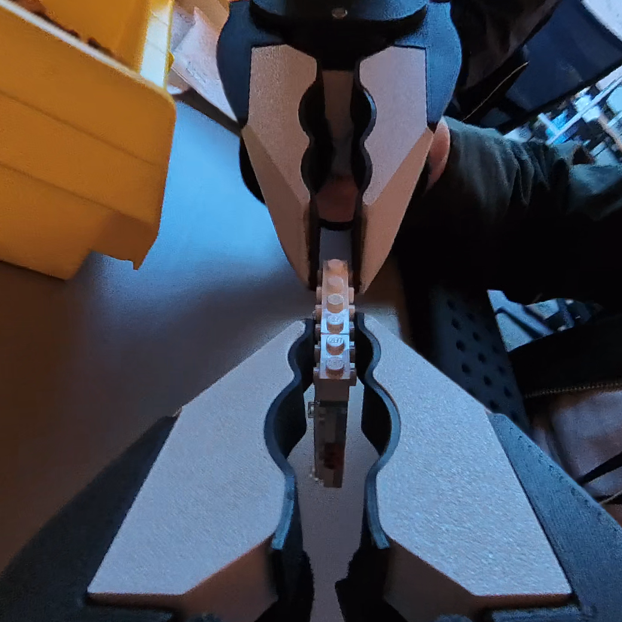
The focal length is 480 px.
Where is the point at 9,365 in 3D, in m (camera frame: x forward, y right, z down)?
(0.177, -0.105, 0.021)

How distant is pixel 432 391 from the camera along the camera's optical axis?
0.324 feet

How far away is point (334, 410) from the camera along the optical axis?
0.13 m

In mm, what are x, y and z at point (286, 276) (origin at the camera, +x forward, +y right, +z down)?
(307, -13, -19)

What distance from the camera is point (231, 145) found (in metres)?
0.36

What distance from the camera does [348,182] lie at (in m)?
0.24

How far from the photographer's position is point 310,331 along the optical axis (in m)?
0.12

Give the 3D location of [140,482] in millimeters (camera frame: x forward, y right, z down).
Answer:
(80, -28, 29)

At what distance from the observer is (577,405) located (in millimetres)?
387

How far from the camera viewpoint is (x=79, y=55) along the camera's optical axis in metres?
0.13

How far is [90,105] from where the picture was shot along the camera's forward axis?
0.477ft

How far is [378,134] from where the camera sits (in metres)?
0.17

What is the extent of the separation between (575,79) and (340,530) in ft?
4.25
